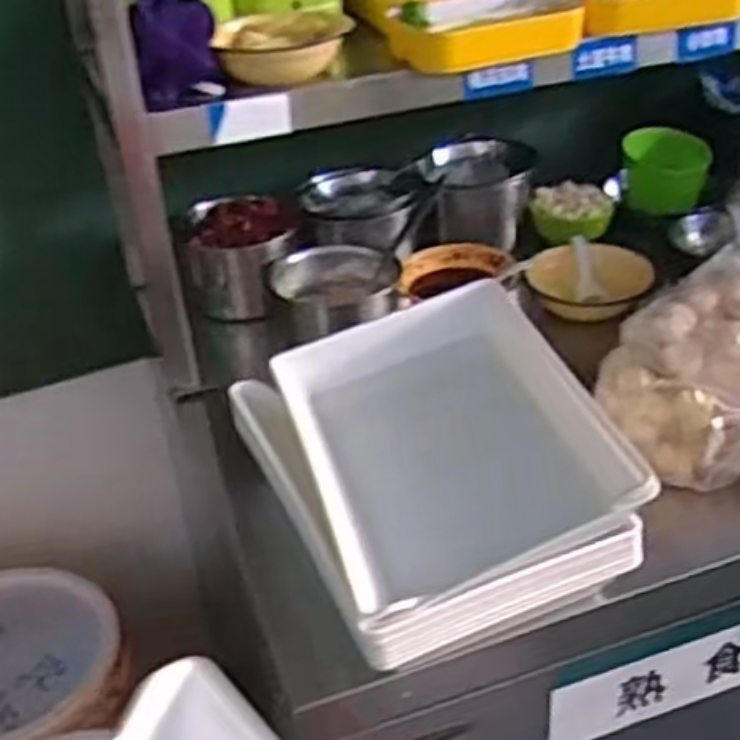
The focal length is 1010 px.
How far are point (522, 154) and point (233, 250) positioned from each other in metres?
0.425

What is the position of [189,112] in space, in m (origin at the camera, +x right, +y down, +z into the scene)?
(-0.178, -0.254, 1.026)

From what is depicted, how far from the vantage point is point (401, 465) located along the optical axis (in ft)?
3.505

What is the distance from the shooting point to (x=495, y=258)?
1.295 metres

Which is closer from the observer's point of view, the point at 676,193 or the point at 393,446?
the point at 393,446

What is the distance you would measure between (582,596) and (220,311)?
0.682m

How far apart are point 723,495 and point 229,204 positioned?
72.7cm

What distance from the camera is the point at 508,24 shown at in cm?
106.3

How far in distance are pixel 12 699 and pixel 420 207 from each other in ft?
2.755

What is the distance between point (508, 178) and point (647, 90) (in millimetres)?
367

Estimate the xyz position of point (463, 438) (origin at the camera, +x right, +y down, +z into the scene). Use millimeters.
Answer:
(98, 71, 1054)

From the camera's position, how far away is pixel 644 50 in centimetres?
116.1

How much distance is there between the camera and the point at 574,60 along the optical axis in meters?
1.122

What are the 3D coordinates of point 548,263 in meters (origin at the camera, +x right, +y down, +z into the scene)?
(0.221, -0.131, 1.256)

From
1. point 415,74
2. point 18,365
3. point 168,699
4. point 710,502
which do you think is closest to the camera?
point 168,699

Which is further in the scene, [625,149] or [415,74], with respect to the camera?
[625,149]

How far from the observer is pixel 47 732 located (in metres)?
1.281

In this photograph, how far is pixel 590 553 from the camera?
2.599ft

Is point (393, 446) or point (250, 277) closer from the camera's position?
point (393, 446)

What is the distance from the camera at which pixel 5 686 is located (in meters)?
1.362

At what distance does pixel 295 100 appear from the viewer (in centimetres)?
105.9

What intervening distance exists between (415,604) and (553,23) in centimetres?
64.8

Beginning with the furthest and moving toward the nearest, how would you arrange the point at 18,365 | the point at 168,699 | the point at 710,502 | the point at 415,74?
the point at 18,365, the point at 415,74, the point at 710,502, the point at 168,699
